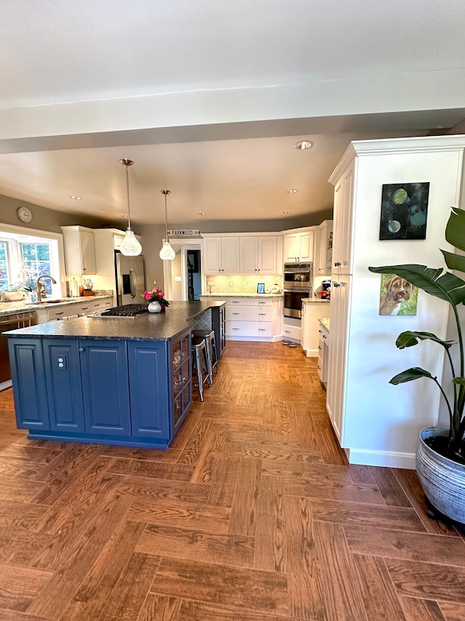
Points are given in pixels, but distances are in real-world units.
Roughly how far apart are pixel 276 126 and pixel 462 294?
159 centimetres

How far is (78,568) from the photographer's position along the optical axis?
1.37m

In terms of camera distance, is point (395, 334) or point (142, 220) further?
point (142, 220)

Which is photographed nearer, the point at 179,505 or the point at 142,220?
the point at 179,505

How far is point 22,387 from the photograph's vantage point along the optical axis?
7.94ft

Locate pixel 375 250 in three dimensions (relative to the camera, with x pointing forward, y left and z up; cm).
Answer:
(184, -101, 43)

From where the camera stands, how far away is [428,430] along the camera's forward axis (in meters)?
1.77

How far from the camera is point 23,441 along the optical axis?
245 cm

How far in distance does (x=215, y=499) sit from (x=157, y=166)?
317 centimetres

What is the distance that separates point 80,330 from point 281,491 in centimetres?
208

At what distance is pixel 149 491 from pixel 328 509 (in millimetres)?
1170

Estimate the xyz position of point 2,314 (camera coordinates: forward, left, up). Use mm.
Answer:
(3421, 2892, -43)

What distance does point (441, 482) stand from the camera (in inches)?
59.5

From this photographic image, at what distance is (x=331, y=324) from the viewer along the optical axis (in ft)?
8.28

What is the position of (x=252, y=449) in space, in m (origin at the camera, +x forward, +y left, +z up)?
(2.26, -0.18, -1.16)

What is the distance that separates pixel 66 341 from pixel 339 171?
2713 mm

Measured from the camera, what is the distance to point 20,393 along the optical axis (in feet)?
7.96

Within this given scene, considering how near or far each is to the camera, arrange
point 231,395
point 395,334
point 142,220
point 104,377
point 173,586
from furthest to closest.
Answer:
1. point 142,220
2. point 231,395
3. point 104,377
4. point 395,334
5. point 173,586

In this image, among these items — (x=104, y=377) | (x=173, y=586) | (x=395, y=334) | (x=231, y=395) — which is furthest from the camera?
(x=231, y=395)

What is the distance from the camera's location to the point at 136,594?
125 cm

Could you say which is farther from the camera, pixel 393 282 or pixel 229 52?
pixel 393 282

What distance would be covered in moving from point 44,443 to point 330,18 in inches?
140

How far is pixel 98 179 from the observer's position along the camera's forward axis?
11.1 ft
